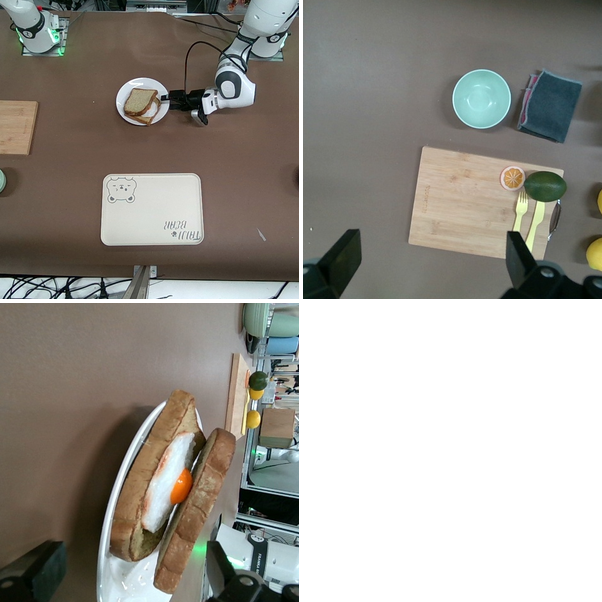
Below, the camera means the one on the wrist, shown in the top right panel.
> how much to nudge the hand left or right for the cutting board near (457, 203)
right: 2.7cm
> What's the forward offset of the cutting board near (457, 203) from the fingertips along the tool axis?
40.1cm
